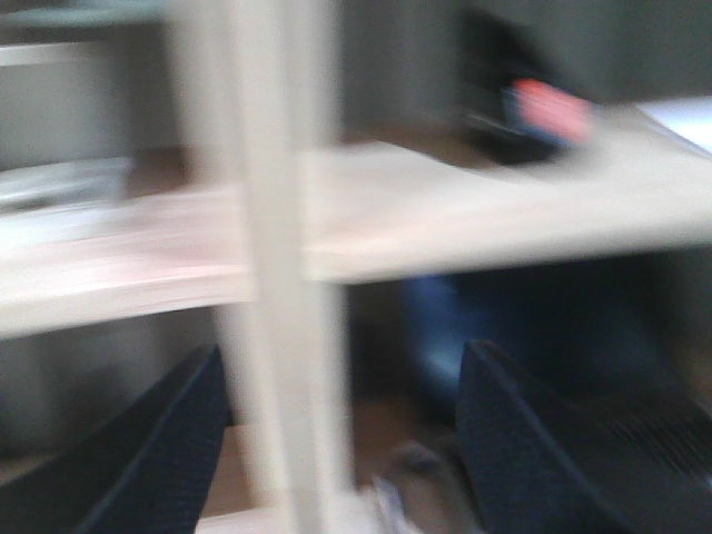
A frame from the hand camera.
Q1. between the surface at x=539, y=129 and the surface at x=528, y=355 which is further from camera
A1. The surface at x=528, y=355.

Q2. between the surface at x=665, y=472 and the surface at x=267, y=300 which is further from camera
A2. The surface at x=267, y=300.

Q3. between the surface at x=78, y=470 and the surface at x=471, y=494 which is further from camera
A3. The surface at x=471, y=494.

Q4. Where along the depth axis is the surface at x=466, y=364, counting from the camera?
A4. Approximately 11.4 cm.

